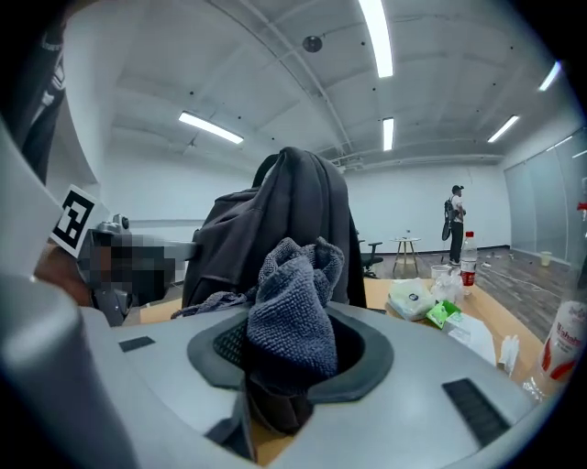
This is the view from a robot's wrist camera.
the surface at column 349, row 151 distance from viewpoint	379 cm
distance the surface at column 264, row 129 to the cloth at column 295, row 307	377 cm
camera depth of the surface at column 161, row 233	235 cm
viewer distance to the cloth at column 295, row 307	7 cm
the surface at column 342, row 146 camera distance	358 cm
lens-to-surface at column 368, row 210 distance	396 cm
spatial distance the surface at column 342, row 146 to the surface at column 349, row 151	39 cm
